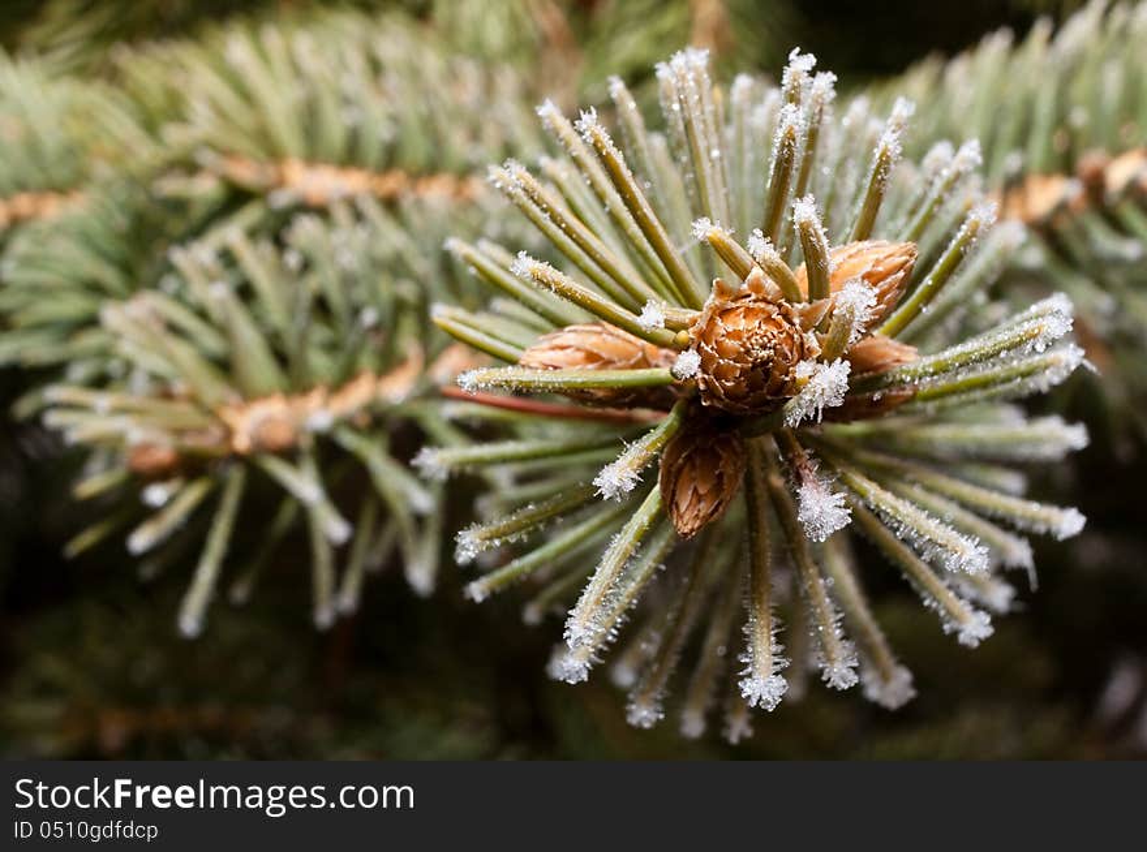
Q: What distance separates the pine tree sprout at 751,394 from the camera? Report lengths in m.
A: That's 0.110 meters.
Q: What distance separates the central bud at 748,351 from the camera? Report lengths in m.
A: That's 0.108 meters.
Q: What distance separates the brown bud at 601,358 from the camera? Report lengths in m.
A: That's 0.117 meters.
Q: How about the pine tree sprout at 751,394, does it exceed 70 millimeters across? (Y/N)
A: N
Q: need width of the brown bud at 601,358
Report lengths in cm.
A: About 0.6 centimeters, judging by the image.
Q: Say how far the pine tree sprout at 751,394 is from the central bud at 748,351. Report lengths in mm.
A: Close to 3 millimeters.
